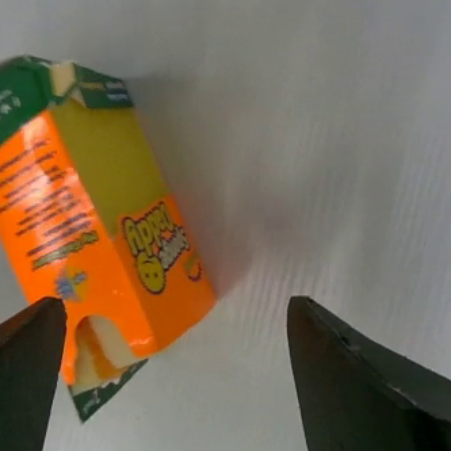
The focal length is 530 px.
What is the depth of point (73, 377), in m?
0.20
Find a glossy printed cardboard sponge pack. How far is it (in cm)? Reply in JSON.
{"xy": [73, 224], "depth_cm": 18.7}
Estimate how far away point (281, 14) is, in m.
0.21
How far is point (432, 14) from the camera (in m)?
0.19
